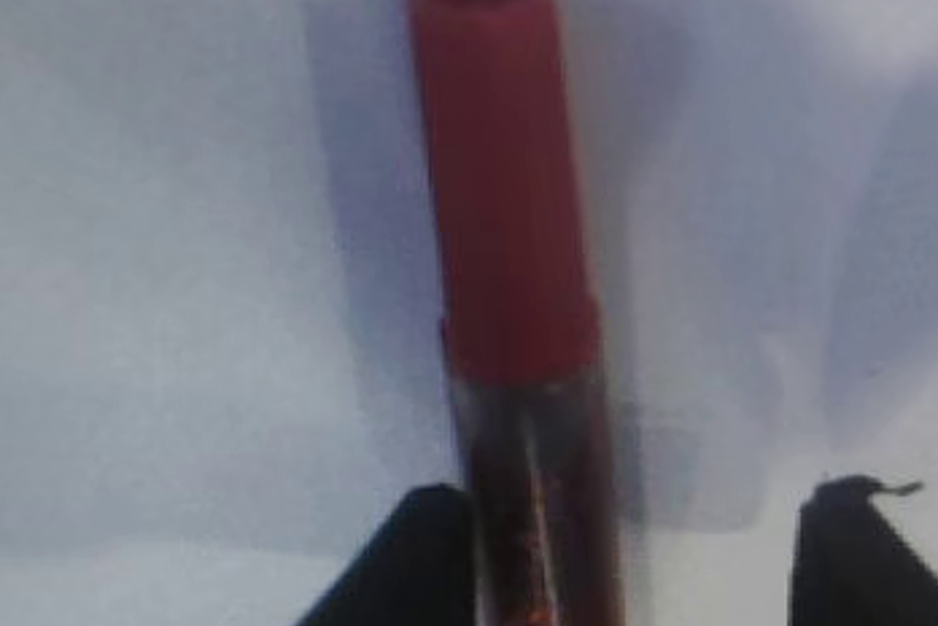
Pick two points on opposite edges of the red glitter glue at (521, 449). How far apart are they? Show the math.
True size ≈ 1.3 cm
Endpoints: (460, 456), (608, 440)
Apparent size = sqrt((608 - 460)^2 + (456 - 440)^2) = 149 px
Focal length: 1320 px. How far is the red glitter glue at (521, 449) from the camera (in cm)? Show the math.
Depth = focal length * true size / apparent size = 1320 * 1.3 / 149 = 11.5 cm
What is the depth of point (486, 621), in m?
0.125
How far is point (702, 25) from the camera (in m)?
0.109
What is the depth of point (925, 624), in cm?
9.3
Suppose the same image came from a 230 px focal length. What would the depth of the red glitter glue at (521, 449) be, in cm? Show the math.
Depth = focal length * true size / apparent size = 230 * 1.3 / 149 = 2.0 cm
